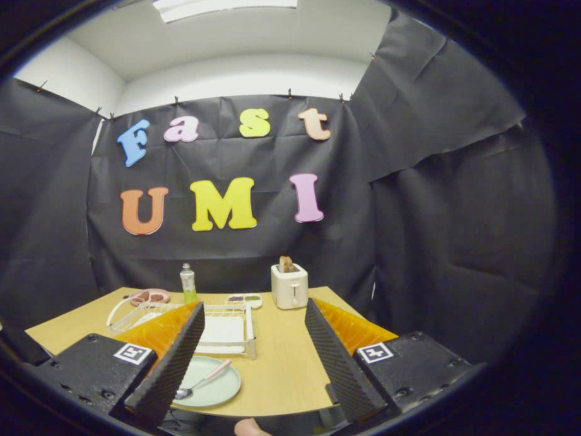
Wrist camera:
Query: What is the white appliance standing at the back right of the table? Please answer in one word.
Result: Toaster
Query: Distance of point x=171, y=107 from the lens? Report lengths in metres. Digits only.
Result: 1.04
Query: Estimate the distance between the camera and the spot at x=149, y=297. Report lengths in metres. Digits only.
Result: 0.71
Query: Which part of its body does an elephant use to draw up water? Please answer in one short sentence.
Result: An elephant uses its trunk to draw up water.
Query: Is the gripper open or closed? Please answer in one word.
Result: Open
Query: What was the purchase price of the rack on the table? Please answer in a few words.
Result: The photo cannot show that.
